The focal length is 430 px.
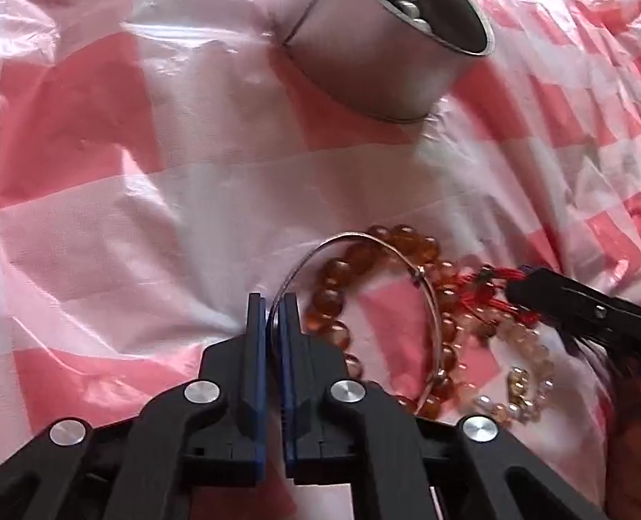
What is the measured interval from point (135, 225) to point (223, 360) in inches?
1.97

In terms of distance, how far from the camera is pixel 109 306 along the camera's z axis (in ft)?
0.339

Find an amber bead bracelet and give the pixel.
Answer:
(336, 278)

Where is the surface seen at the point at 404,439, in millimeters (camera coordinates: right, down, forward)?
(15, 32, 70)

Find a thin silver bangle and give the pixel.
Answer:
[428,294]

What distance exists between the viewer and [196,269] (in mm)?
120

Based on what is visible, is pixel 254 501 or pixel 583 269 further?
pixel 583 269

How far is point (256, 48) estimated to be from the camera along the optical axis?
6.11 inches

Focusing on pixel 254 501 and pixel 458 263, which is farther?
pixel 458 263

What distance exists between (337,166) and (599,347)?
6.82 inches

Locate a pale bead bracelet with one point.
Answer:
(523, 383)

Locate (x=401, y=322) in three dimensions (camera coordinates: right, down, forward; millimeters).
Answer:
(29, 22, 151)

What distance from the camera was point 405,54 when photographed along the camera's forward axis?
0.494 feet

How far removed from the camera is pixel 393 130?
0.180 metres

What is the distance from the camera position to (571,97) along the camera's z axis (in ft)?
0.970

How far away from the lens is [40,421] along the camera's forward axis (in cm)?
7.6

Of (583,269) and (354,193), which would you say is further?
(583,269)

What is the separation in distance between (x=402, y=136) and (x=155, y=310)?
0.419 ft

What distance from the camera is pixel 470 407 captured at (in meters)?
0.150

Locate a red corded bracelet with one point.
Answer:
[483,285]

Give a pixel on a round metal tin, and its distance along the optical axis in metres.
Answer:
[378, 52], 0.152 metres

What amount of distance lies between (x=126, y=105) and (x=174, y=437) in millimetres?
106
